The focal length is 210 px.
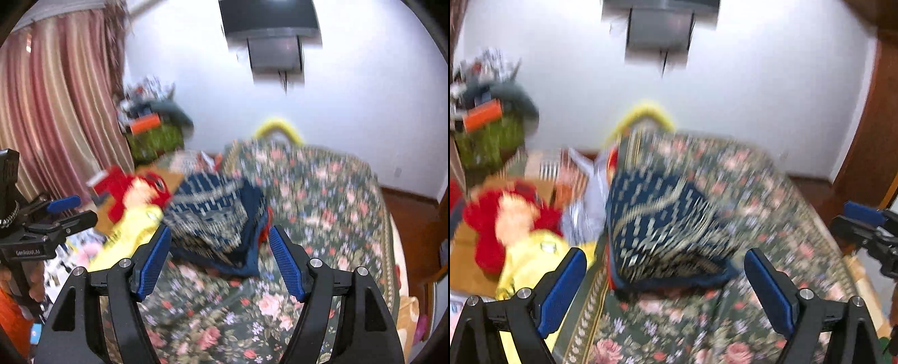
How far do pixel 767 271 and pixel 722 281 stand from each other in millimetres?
299

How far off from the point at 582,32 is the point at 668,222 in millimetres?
1394

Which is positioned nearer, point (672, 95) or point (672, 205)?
point (672, 205)

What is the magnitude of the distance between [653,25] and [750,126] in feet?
3.447

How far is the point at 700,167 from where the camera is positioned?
719 mm

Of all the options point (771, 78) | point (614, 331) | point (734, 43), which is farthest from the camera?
point (771, 78)

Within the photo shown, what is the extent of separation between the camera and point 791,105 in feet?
4.797

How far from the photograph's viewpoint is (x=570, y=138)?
4.740ft

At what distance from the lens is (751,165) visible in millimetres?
744

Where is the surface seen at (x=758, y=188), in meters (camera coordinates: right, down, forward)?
(0.282, 0.021, 0.655)

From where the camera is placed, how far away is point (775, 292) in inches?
2.95

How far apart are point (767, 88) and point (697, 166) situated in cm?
114.1

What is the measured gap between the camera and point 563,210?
0.598 m

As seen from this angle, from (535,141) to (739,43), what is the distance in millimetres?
1713

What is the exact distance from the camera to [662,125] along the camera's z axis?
4.795 ft

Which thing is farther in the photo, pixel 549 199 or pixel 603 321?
pixel 549 199

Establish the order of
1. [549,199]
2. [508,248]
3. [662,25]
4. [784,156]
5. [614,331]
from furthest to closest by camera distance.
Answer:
[784,156] → [662,25] → [549,199] → [508,248] → [614,331]

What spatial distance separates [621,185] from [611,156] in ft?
1.058

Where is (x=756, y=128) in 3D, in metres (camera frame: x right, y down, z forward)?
(0.677, -0.438, 1.575)

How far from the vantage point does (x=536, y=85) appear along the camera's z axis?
115.5 centimetres

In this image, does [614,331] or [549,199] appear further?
[549,199]

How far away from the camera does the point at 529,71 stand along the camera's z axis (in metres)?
1.074

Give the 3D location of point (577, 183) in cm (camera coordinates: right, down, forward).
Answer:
(-41.1, 0.4, 81.8)
